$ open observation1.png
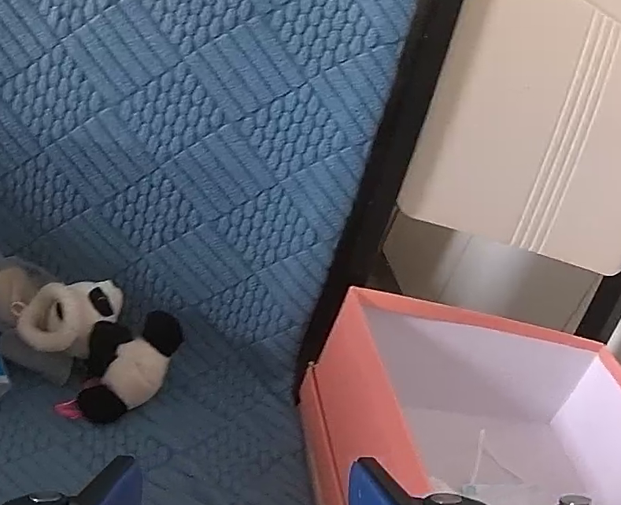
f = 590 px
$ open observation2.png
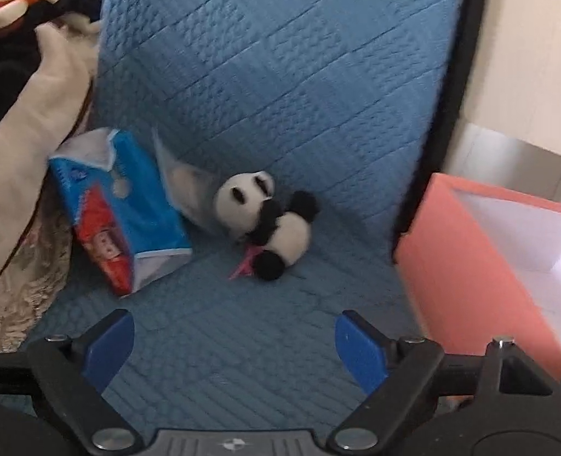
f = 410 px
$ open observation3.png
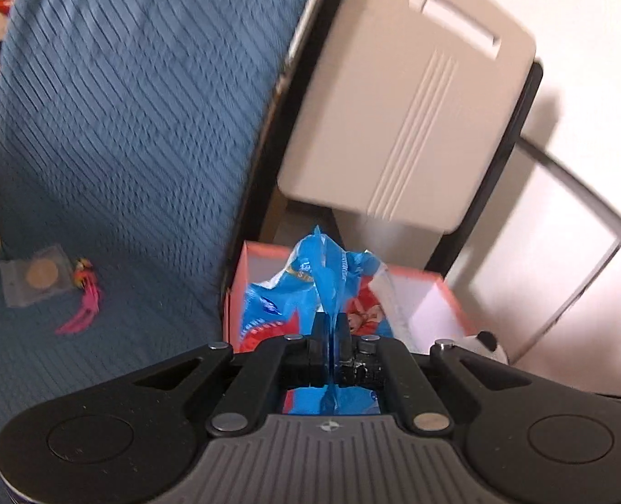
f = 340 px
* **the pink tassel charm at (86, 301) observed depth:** 36.3 cm
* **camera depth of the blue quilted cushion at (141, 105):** 30.9 cm
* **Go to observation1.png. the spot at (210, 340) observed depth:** 50.1 cm
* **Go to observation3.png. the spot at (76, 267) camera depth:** 39.0 cm
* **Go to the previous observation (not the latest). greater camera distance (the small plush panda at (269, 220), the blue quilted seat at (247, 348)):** the small plush panda
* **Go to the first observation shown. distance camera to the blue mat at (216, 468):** 41.2 cm
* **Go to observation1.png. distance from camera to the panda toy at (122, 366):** 41.2 cm
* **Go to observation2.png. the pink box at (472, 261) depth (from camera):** 34.6 cm
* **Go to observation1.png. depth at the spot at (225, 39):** 39.6 cm
